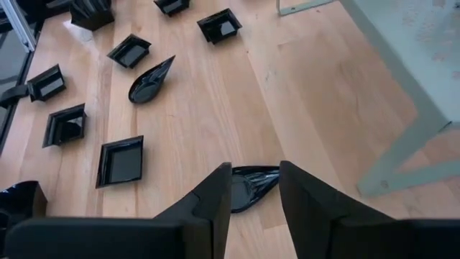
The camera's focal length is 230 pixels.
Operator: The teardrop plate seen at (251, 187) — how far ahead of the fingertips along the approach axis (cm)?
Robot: 11.8 centimeters
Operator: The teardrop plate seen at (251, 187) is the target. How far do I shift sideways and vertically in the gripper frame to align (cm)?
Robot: right by 1.1 centimeters / down by 9.1 centimeters
